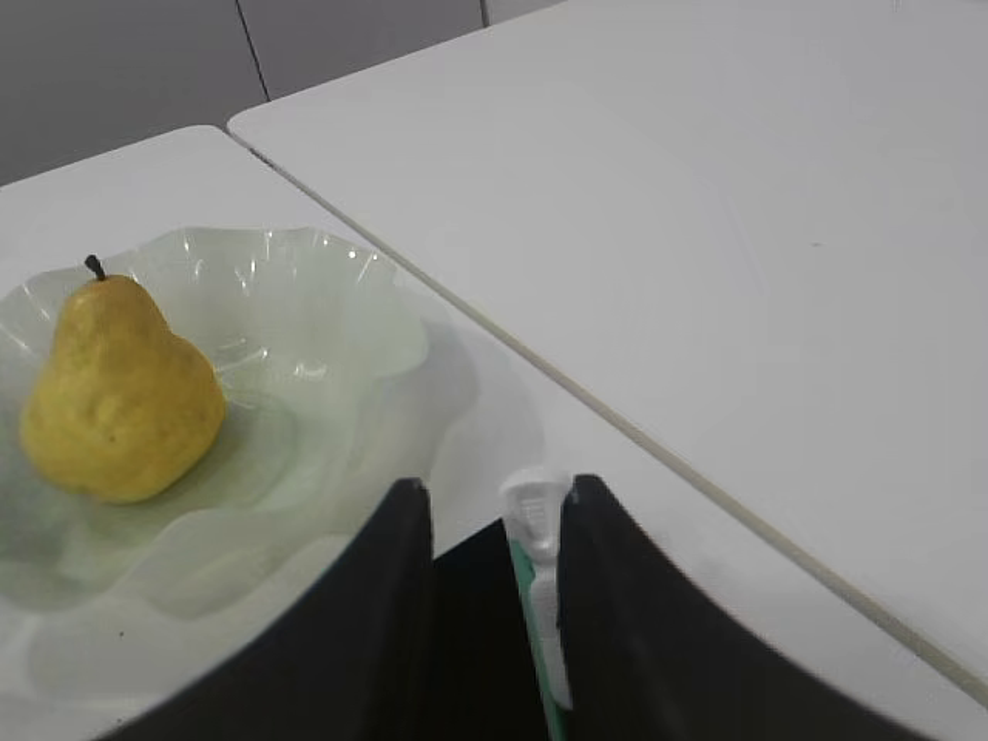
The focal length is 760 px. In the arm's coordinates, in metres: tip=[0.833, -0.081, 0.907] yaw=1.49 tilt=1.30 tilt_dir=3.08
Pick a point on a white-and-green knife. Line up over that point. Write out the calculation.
White-and-green knife: pixel (536, 558)
Where the gripper would land: (511, 672)
Error right in the picture ≈ 0.007 m
Error up in the picture ≈ 0.014 m
Picture right, in the arm's axes = (cos(yaw), sin(yaw)) = (cos(1.49), sin(1.49)) = (0.081, 0.997)
Picture up, in the arm's axes = (-sin(yaw), cos(yaw)) = (-0.997, 0.081)
Move = error right · picture right + error up · picture up = 0.007 · (0.081, 0.997) + 0.014 · (-0.997, 0.081) = (-0.013, 0.008) m
Goal = tip + move = (0.833, -0.081) + (-0.013, 0.008) = (0.820, -0.073) m
Length of the move = √((-0.013)² + 0.008²) = 0.015 m
Lined up before the move (within 0.02 m)? 0.015 < 0.02, so yes
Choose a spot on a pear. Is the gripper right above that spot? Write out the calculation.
Pear: pixel (122, 405)
Where the gripper would land: (511, 672)
Error right in the picture ≈ -0.143 m
Error up in the picture ≈ 0.133 m
Picture right, in the arm's axes = (cos(yaw), sin(yaw)) = (cos(1.49), sin(1.49)) = (0.081, 0.997)
Picture up, in the arm's axes = (-sin(yaw), cos(yaw)) = (-0.997, 0.081)
Move = error right · picture right + error up · picture up = -0.143 · (0.081, 0.997) + 0.133 · (-0.997, 0.081) = (-0.144, -0.132) m
Goal = tip + move = (0.833, -0.081) + (-0.144, -0.132) = (0.689, -0.213) m
Length of the move = √((-0.144)² + (-0.132)²) = 0.195 m
Lined up (within 0.02 m)? 0.195 ≥ 0.02, so no
